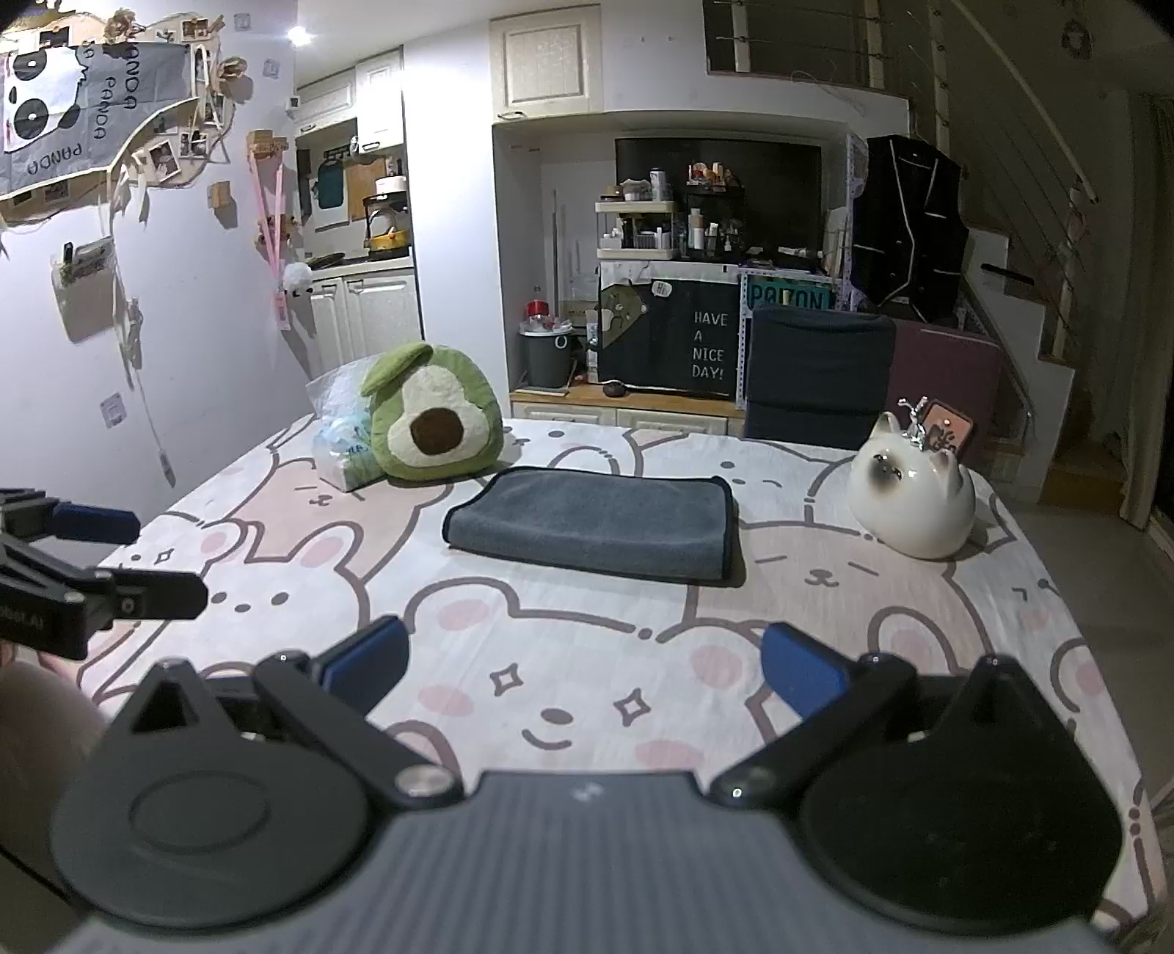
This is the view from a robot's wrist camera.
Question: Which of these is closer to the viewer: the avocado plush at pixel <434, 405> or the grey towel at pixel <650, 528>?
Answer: the grey towel

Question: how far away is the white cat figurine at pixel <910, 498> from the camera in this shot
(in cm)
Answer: 50.6 cm

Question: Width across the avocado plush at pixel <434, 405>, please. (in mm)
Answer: 168 mm

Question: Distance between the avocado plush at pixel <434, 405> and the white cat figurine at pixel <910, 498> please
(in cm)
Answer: 58.2 cm

